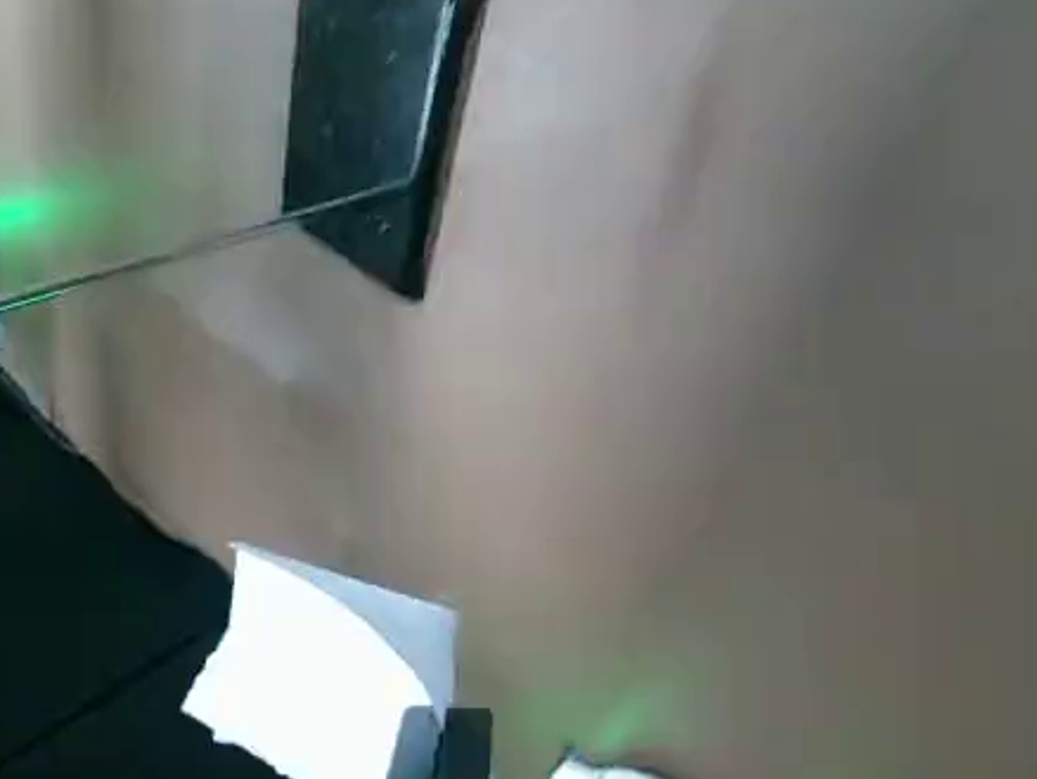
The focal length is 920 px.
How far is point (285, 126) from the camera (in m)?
0.641
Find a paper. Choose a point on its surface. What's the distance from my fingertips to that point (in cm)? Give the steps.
Where the fingertips would meet: pixel (452, 749), depth ≈ 15.6 cm
Paper: pixel (323, 659), depth ≈ 17.6 cm
Ahead = object depth - fingertip depth = 17.6 - 15.6 = 2.0 cm
Right of the fingertips ≈ -2.6 cm
Down from the fingertips ≈ -1.0 cm
Total distance = sqrt(ahead^2 + right^2 + down^2) = sqrt(2.0^2 + (-2.6)^2 + (-1.0)^2) = 3.4 cm
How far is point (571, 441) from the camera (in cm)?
58.9
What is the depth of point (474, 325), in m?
0.603
